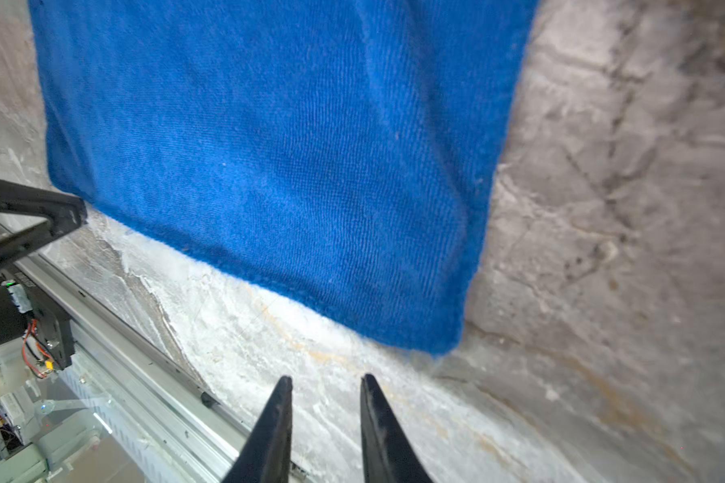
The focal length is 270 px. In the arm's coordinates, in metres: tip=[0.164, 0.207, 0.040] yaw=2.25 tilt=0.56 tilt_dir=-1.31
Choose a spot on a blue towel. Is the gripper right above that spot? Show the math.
Blue towel: at (288, 135)
Spot straight below the gripper: (355, 345)
Error right in the image: about -0.024 m
Error up in the image: about 0.081 m
Image right, in the arm's axes = (cos(yaw), sin(yaw)) = (cos(2.25), sin(2.25)) = (-0.628, 0.778)
Image up, in the arm's axes = (-sin(yaw), cos(yaw)) = (-0.778, -0.628)
Move = error right * image right + error up * image up = -0.024 * (-0.628, 0.778) + 0.081 * (-0.778, -0.628) = (-0.048, -0.070) m
New position = tip + move = (0.164, 0.207) + (-0.048, -0.070) = (0.116, 0.137) m
Distance to move = sqrt((-0.048)^2 + (-0.070)^2) = 0.085 m
Lined up (within 0.02 m)? 0.085 >= 0.02, so no
